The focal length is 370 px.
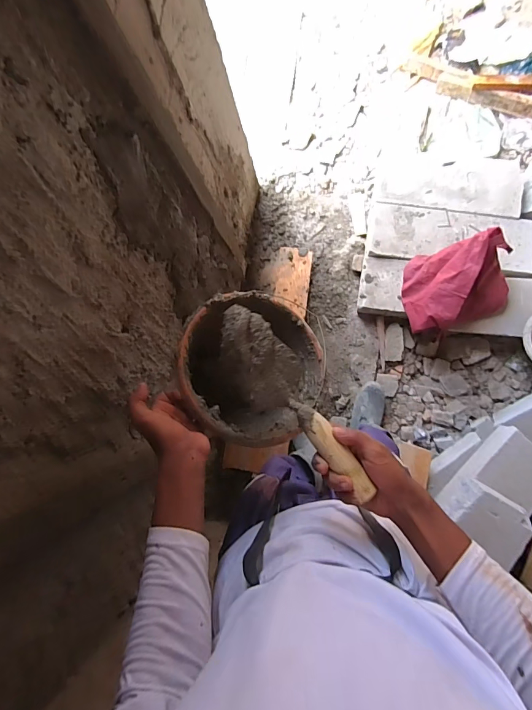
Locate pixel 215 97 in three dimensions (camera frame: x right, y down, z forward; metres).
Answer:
(-0.126, -0.662, 0.926)

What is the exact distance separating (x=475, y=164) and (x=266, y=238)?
0.82m

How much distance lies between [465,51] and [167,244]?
5.045 ft

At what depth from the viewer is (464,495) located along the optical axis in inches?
43.97

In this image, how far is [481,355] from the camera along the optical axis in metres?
1.41

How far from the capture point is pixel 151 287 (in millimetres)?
764

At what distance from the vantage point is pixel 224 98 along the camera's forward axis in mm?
988

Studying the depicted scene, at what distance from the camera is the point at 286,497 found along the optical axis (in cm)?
63.7

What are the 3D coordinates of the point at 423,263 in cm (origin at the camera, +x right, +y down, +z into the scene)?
(55.7, -32.7, 128.0)

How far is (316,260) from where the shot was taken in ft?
4.91

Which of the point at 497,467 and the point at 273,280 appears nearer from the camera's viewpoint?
the point at 497,467

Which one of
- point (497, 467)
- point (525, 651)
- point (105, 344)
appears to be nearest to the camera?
point (525, 651)

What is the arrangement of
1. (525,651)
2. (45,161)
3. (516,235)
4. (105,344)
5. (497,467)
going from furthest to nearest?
(516,235), (497,467), (105,344), (45,161), (525,651)

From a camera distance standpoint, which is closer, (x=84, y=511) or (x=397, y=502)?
(x=397, y=502)

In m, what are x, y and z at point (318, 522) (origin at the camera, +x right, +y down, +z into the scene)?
(0.077, 0.238, 0.548)

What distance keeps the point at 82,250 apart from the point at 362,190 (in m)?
1.27

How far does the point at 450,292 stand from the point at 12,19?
117.3 cm

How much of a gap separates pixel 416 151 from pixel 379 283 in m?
0.57

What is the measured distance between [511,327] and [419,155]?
2.422 ft

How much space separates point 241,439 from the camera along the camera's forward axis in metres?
0.54

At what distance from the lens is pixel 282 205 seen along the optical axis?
1544 millimetres

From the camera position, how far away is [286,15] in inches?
59.97

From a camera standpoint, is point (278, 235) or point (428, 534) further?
point (278, 235)
